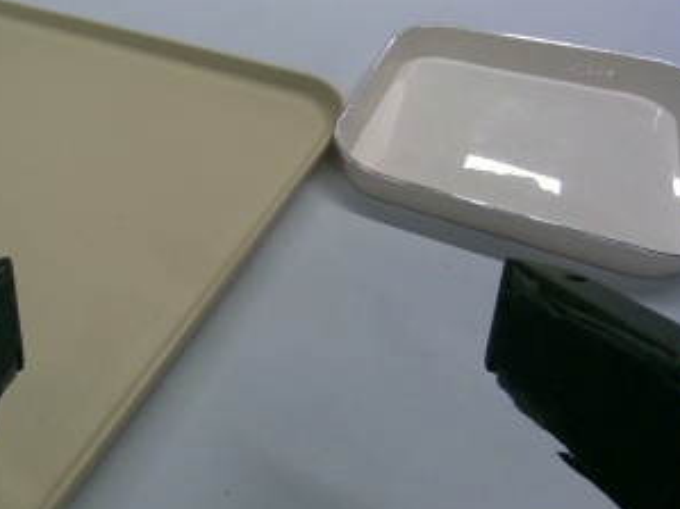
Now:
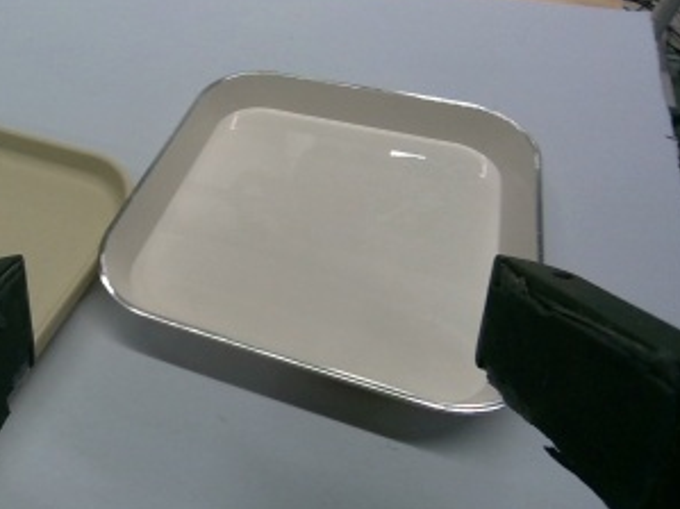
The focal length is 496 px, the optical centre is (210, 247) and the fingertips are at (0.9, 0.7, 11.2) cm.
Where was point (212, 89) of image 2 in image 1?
[404, 35]
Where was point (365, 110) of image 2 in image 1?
[537, 61]
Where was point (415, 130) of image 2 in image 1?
[586, 81]
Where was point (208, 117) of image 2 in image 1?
[396, 59]
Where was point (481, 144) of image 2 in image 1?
[654, 94]
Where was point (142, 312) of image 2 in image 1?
[371, 172]
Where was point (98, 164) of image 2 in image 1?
[312, 84]
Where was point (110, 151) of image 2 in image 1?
[322, 73]
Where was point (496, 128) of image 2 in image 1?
[674, 80]
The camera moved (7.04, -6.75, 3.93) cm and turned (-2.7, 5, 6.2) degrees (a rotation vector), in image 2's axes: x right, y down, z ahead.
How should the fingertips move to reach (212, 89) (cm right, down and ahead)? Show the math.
Match in image 1: (404, 35)
Lens distortion: small
Without the rotation = (404, 35) rotated by (2.7, -5, -6.2) degrees = (335, -4)
Parallax in x = 335 - 212 = 123 px
Pixels from centre = 335 - 210 = 125 px
Depth = (focal length * move right - pixels from centre * move ahead) / parallax = (496 * 7.04 - 125 * 3.93) / 123 = (3491.84 - 491.25) / 123 = 3000.59 / 123 = 24.4 cm
Right of the camera = (x - centre x) * depth / focal length = (212 - 210) * 24.4 / 496 = 0.1 cm
Down from the camera = (y - centre y) * depth / focal length = (89 - 247) * 24.4 / 496 = -7.8 cm
Offset = (right, down, depth) - fingertips = (0.1, -7.8, 24.4) - (0.9, 0.7, 11.2) = (-0.8, -8.5, 13.2) cm
Between the fingers? no
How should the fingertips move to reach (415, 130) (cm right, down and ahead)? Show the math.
Match in image 1: (586, 81)
Lens distortion: small
Without the rotation = (586, 81) rotated by (2.7, -5, -6.2) degrees = (508, 29)
Parallax in y = 29 - 130 = -101 px
Pixels from centre = 29 - 247 = -218 px
Depth = (focal length * move down - pixels from centre * move ahead) / parallax = (496 * (-6.75) - (-218) * 3.93) / (-101) = (-3348 - (-856.74)) / (-101) = -2491.26 / (-101) = 24.7 cm
Right of the camera = (x - centre x) * depth / focal length = (415 - 210) * 24.7 / 496 = 10.2 cm
Down from the camera = (y - centre y) * depth / focal length = (130 - 247) * 24.7 / 496 = -5.8 cm
Offset = (right, down, depth) - fingertips = (10.2, -5.8, 24.7) - (0.9, 0.7, 11.2) = (9.3, -6.5, 13.5) cm
Between the fingers? no
